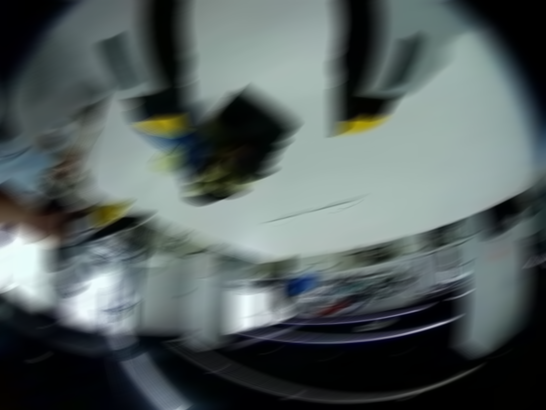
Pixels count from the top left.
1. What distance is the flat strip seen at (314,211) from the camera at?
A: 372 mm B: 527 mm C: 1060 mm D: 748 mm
B: 527 mm
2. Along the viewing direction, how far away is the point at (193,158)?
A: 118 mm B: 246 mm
B: 246 mm
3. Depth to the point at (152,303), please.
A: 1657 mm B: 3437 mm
B: 3437 mm
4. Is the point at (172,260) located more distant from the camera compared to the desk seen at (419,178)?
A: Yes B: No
A: Yes
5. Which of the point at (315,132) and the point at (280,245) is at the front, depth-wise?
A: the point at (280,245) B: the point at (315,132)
B: the point at (315,132)
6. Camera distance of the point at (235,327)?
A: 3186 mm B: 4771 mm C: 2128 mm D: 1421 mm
B: 4771 mm
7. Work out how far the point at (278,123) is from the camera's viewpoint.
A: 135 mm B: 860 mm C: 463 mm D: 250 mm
D: 250 mm
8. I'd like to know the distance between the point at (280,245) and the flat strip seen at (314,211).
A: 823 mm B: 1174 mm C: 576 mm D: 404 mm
D: 404 mm
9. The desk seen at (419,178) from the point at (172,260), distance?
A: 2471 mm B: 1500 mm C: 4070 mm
A: 2471 mm
